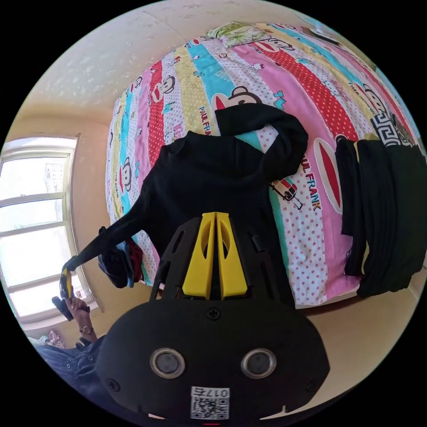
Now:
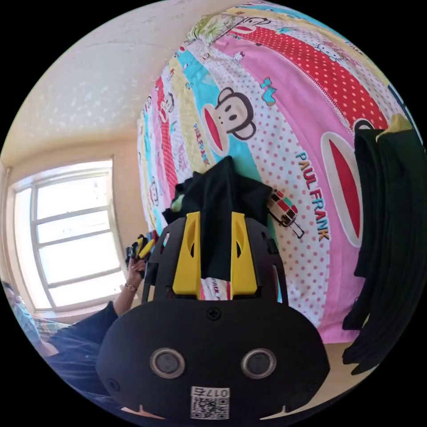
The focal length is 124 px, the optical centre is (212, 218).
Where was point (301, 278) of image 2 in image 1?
[304, 242]
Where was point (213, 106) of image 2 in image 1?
[226, 97]
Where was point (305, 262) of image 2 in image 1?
[305, 228]
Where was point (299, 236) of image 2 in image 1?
[298, 208]
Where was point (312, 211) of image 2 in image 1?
[307, 188]
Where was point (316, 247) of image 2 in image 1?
[312, 215]
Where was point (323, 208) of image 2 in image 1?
[315, 186]
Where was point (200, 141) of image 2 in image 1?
[206, 123]
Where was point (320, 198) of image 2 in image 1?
[313, 179]
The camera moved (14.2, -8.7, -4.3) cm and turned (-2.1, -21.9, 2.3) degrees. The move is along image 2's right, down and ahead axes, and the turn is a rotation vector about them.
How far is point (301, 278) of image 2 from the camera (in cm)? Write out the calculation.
In image 1: (304, 242)
Lens distortion: too large to triangulate
Depth by eye ≈ 22.0 cm
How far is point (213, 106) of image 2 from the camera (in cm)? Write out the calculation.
In image 1: (226, 97)
Lens distortion: too large to triangulate
Depth by eye ≈ 30.7 cm
